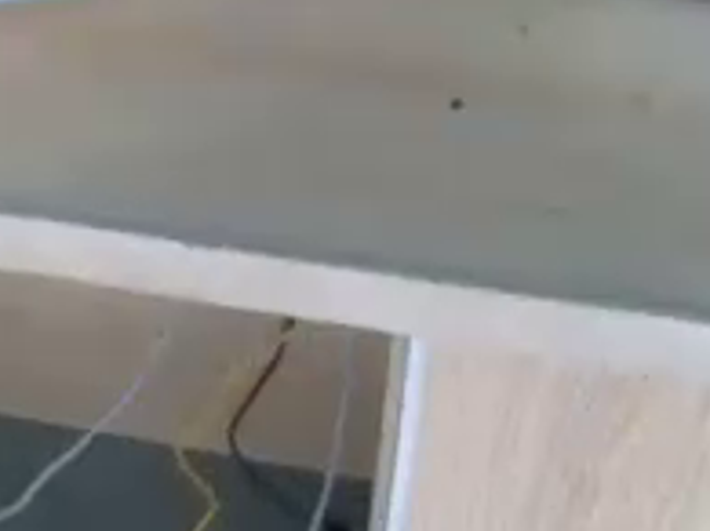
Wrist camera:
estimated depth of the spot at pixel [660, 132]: 11.5 inches
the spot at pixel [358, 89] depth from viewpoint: 11.6 inches
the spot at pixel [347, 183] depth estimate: 10.8 inches
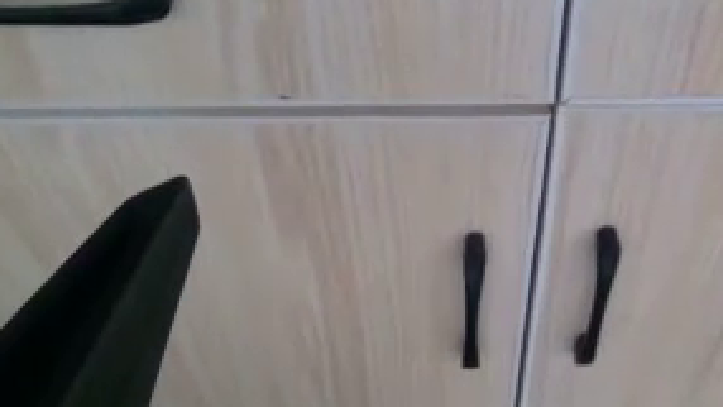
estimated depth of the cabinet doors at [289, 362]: 25.0 inches
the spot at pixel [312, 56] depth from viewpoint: 15.2 inches
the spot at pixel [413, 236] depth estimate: 19.8 inches
